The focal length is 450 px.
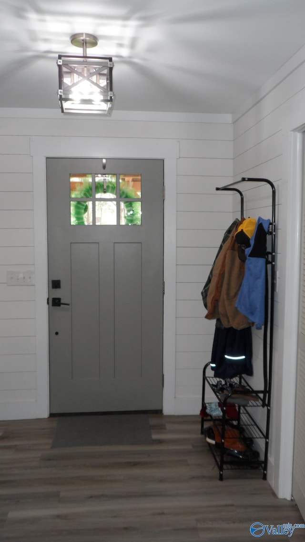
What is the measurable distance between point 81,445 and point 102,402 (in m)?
0.57

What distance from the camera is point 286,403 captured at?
265 centimetres

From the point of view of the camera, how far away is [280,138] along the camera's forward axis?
2.72 metres

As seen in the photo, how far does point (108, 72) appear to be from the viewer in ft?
6.95

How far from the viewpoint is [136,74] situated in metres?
2.79

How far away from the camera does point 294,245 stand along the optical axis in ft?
8.41

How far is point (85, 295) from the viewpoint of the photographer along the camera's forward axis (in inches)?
148

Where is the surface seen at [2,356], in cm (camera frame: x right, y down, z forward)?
(-124, 71, 371)

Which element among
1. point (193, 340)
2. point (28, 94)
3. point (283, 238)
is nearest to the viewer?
point (283, 238)

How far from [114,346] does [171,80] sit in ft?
7.03

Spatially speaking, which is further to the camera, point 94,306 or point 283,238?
point 94,306

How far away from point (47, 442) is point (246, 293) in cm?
189

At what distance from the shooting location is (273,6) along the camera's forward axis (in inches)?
77.3

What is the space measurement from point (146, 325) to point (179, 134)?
164 centimetres

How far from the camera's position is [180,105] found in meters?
3.51

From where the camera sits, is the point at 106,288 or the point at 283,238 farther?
the point at 106,288

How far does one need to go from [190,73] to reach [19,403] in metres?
2.87

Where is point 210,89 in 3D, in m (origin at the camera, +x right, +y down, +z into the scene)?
(0.41, -1.27, 3.11)

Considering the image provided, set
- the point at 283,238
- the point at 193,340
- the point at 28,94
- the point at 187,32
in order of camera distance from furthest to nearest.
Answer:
1. the point at 193,340
2. the point at 28,94
3. the point at 283,238
4. the point at 187,32

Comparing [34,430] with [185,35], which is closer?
[185,35]

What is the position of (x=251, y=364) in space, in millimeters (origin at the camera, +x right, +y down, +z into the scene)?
(718, 673, 3230)

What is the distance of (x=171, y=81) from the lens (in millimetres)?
2945

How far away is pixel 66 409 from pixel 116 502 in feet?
4.31
